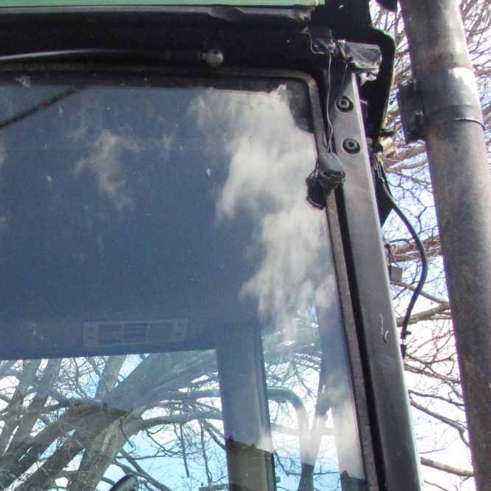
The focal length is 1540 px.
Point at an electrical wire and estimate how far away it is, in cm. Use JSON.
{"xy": [421, 258], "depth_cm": 353.9}
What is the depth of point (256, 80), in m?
3.282
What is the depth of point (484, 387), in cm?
279.3
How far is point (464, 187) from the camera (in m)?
2.880
